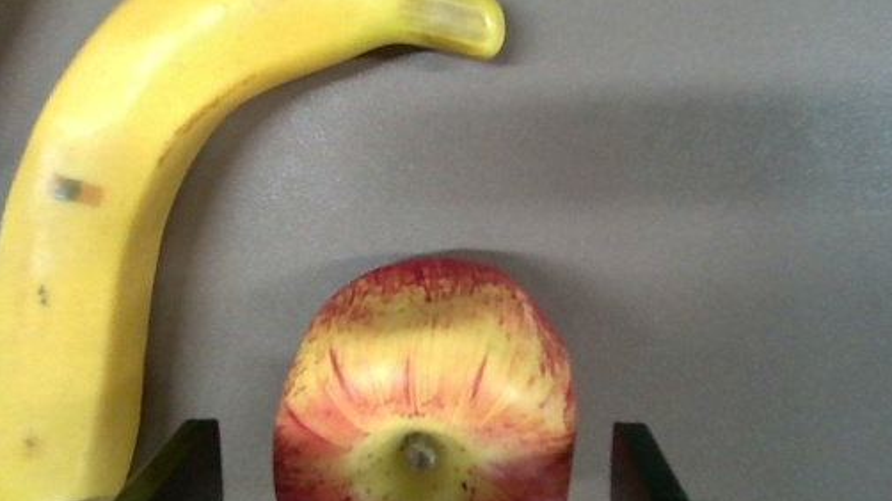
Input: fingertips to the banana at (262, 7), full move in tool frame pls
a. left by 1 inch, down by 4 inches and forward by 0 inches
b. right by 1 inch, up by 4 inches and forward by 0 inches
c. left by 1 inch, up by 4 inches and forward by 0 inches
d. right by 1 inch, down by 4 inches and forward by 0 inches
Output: c.
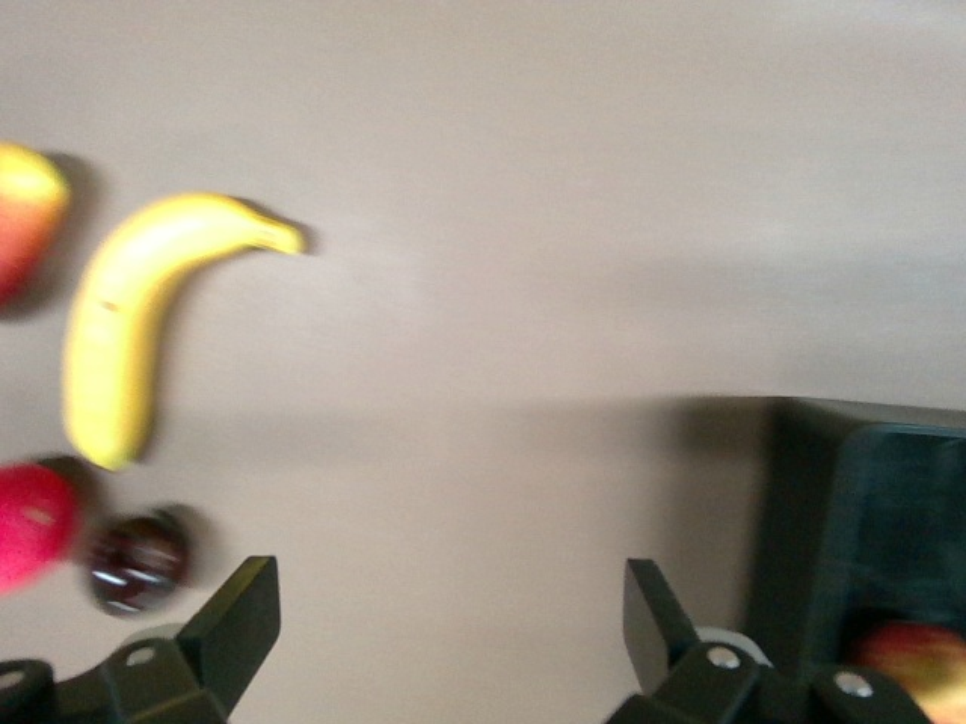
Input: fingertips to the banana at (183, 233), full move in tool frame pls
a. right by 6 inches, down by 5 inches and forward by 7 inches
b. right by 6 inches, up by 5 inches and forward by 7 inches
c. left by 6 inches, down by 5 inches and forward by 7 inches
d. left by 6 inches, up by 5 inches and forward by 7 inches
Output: d.
